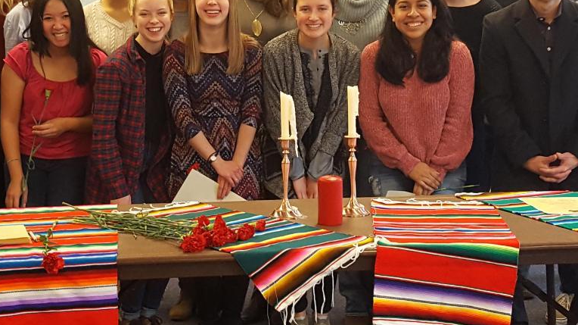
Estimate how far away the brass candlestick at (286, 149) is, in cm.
239.3
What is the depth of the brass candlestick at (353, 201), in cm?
241.4
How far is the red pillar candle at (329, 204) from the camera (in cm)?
230.3
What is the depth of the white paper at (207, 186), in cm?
324.8
